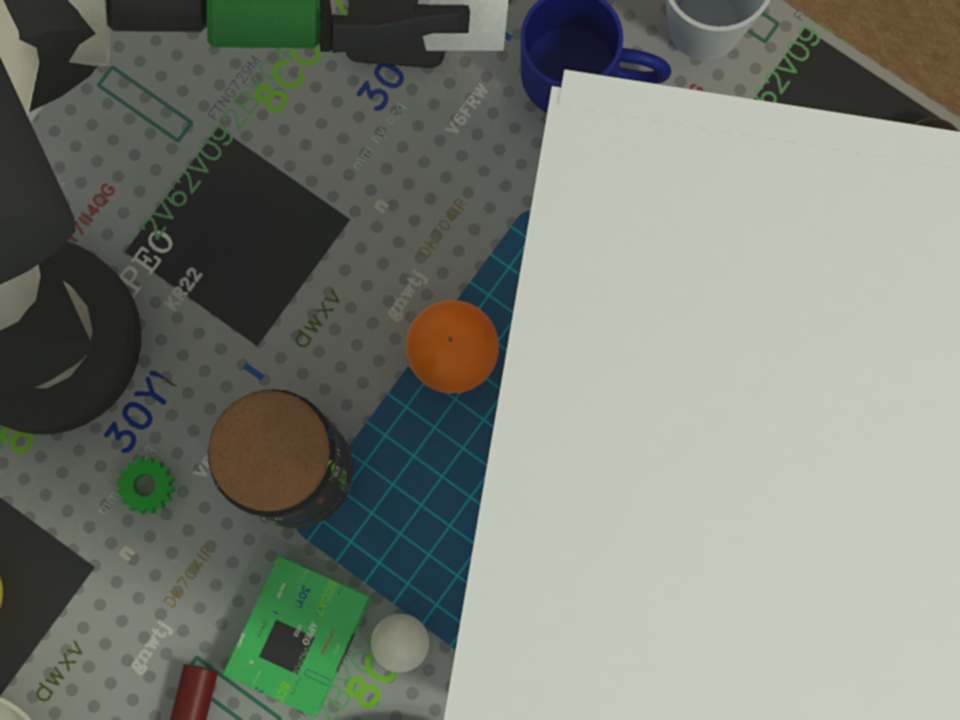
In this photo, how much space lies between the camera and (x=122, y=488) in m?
1.33

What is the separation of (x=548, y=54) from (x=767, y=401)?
2.433ft

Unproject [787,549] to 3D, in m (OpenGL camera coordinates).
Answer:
(0.108, -0.067, -0.666)

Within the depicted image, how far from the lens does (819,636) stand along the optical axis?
2.171ft

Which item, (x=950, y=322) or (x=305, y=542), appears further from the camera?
(x=305, y=542)

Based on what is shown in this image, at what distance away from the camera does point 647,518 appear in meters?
0.67

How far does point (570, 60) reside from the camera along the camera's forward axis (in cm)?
137.4

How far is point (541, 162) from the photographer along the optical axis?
68.9cm

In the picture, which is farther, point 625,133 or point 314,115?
point 314,115

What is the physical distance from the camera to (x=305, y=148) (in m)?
1.37

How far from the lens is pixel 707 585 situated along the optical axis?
2.182 feet

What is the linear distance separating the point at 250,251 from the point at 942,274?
76.2 centimetres

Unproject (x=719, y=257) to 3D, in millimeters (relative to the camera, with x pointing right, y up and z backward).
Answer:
(86, 37, -682)

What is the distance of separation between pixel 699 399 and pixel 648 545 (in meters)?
0.06

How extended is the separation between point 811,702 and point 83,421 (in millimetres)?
783

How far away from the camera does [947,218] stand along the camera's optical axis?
68.2cm

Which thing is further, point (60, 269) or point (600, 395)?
point (60, 269)
